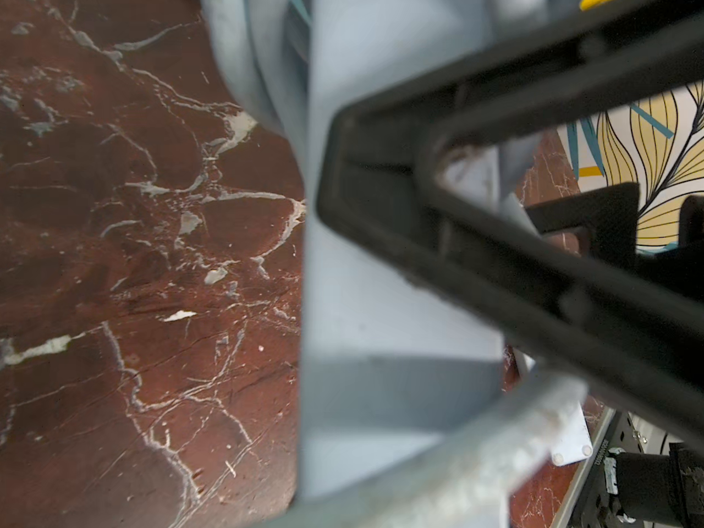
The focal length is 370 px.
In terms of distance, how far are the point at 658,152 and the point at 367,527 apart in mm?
719

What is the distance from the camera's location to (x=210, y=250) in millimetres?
227

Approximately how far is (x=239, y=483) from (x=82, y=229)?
0.474 feet

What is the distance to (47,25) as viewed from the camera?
205 mm

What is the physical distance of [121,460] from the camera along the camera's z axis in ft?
0.606

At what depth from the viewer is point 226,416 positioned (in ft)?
0.697

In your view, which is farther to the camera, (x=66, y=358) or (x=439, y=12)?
(x=66, y=358)

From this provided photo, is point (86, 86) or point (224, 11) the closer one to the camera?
point (224, 11)

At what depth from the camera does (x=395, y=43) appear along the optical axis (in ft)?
0.179

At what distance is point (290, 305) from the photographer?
0.811 ft

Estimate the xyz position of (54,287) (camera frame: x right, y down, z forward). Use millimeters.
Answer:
(-134, 9, 185)

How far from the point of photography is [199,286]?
21.9cm

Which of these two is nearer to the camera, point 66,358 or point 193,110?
point 66,358

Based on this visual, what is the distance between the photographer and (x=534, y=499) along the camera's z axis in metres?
0.341

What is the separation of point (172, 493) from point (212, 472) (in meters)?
0.018

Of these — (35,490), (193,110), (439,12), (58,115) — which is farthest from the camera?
(193,110)

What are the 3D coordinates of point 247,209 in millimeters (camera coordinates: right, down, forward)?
(-66, -34, 245)

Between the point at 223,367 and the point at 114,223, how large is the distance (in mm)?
90

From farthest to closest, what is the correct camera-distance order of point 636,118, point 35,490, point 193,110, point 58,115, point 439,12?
point 636,118, point 193,110, point 58,115, point 35,490, point 439,12

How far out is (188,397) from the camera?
0.671 ft

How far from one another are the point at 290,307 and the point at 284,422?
0.210 feet

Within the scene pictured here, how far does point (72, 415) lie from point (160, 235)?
8.6cm

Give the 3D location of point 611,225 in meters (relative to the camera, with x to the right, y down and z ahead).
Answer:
(0.084, -0.012, 0.110)
